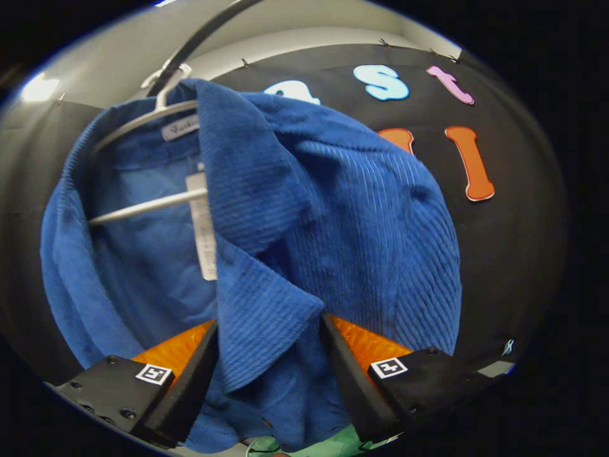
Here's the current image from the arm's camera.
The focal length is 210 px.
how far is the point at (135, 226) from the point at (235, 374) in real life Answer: 15.5 cm.
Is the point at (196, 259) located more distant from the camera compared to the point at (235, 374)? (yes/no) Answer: Yes.
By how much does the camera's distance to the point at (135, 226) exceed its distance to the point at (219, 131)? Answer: 3.2 cm.
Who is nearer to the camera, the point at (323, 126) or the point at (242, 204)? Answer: The point at (242, 204).
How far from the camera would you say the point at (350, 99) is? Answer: 56.8 cm.
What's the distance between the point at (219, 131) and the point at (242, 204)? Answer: 5.3 cm.
